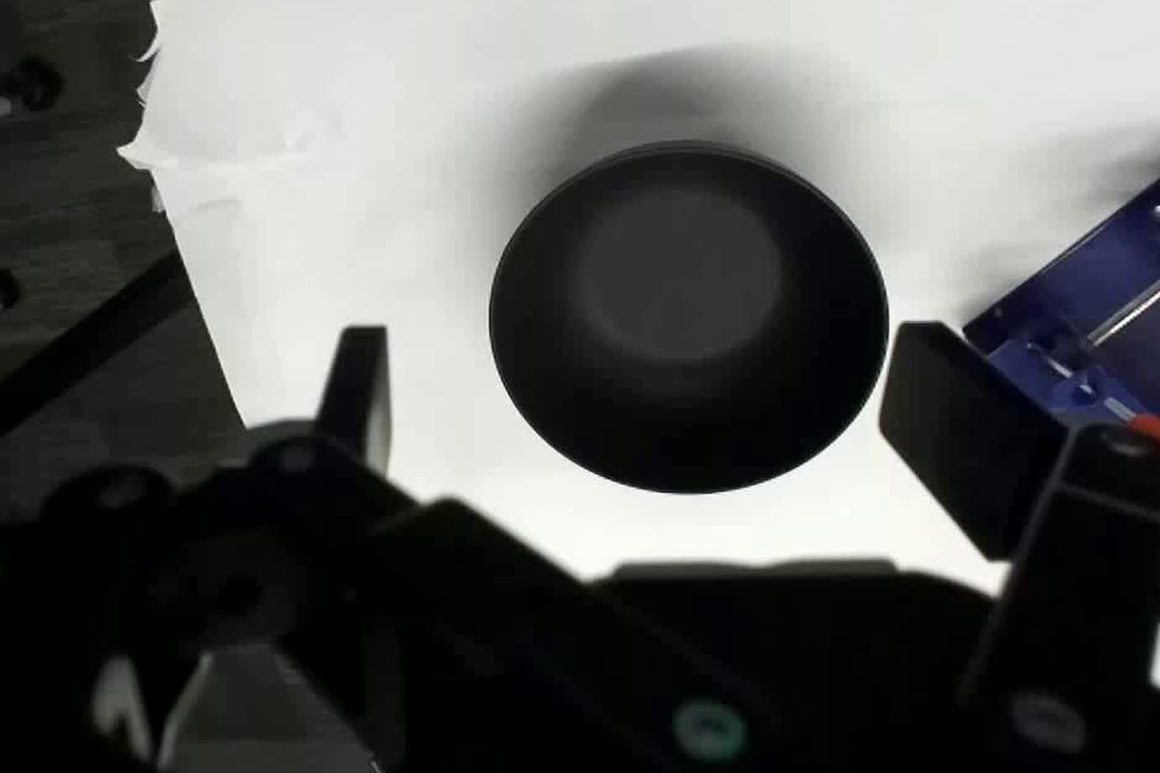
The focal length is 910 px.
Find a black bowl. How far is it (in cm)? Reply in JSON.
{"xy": [688, 311], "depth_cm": 48.6}
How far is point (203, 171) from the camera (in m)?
0.470
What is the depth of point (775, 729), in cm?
7.2
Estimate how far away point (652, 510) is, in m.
0.560
